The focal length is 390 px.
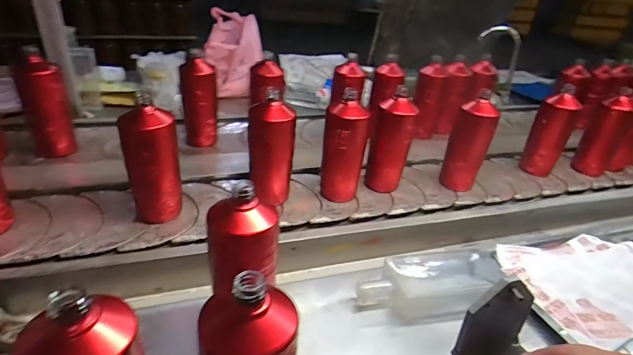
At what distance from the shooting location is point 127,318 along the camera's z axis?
0.323 metres

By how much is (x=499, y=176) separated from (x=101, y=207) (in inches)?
33.85

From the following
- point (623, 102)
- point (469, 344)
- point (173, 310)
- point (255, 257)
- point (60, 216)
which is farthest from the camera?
point (623, 102)

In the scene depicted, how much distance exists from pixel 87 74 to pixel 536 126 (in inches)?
45.72

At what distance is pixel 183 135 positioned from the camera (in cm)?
98.2

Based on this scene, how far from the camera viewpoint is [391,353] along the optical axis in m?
0.526

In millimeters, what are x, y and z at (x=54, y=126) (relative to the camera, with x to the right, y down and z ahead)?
(-536, -105, 807)

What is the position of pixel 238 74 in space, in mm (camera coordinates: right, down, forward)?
(-248, -329, 1253)

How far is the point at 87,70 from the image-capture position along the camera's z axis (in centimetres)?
101.9

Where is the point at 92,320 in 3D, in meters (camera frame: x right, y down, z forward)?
(-0.169, 0.108, 0.297)

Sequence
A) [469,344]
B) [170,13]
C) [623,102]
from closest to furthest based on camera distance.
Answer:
[469,344]
[623,102]
[170,13]

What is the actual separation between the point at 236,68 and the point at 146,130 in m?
0.712

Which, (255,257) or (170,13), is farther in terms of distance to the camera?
(170,13)

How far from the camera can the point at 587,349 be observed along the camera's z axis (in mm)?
381

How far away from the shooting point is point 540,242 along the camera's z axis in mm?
758

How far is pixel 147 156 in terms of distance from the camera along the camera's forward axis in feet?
2.028

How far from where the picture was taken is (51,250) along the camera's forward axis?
58.9 centimetres

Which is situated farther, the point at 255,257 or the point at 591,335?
the point at 591,335

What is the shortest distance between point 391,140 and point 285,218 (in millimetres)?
265

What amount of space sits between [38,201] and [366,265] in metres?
0.585

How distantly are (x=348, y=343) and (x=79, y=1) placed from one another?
2.024 metres

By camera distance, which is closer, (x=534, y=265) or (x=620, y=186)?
(x=534, y=265)

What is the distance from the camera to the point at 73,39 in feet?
3.152
